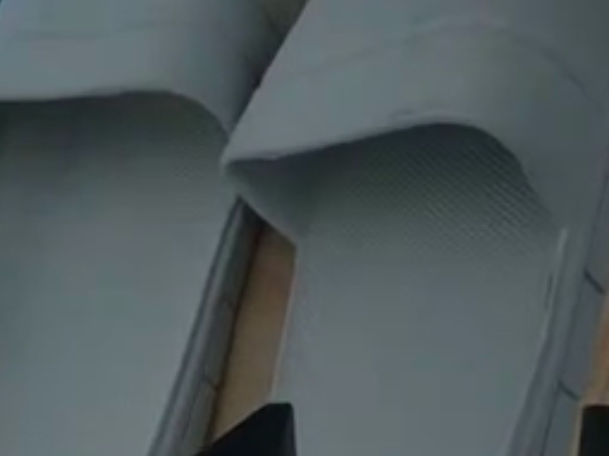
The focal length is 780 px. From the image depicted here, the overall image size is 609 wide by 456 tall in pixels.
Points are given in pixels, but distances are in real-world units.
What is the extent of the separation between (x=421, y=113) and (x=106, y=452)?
0.126 meters

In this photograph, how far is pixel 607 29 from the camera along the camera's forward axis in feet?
0.594

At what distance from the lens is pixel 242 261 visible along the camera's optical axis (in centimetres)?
23.5

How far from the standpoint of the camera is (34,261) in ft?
0.812

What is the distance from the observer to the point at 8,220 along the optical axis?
25.4cm

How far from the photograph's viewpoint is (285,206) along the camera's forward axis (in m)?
0.211

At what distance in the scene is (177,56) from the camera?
0.225 meters

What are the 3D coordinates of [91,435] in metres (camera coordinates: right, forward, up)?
(-0.059, 0.217, -0.058)

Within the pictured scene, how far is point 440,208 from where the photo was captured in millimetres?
193

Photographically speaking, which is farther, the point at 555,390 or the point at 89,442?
the point at 89,442

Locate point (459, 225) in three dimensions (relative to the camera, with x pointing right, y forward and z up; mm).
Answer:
(39, 190, 0)

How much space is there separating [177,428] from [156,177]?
0.078 m

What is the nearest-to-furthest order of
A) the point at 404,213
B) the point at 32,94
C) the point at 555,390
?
the point at 555,390, the point at 404,213, the point at 32,94

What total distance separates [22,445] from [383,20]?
0.153m

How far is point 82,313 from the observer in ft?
0.775

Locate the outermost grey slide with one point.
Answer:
[450, 235]

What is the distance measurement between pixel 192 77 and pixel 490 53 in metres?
0.085

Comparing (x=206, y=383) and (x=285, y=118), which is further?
(x=206, y=383)
